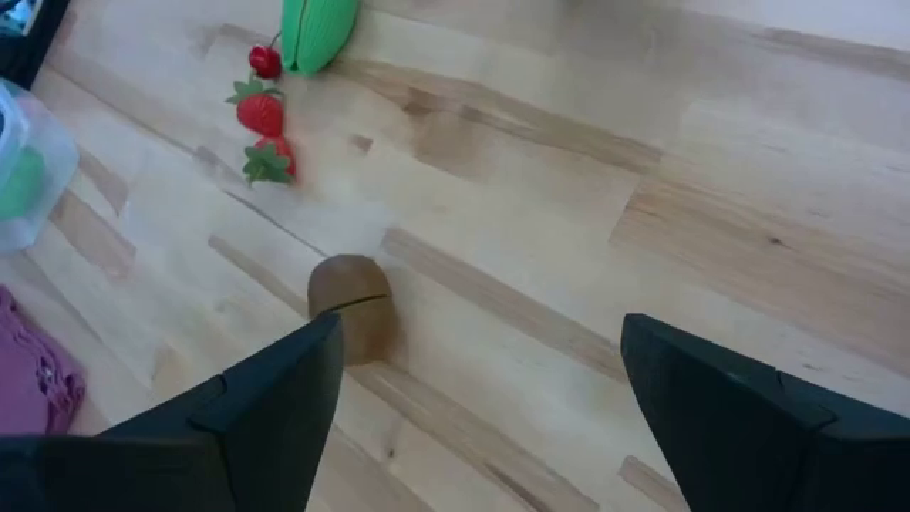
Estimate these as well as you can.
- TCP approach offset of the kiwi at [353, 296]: 0.135 metres
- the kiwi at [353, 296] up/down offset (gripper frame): down: 0.057 metres
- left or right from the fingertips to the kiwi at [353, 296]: left
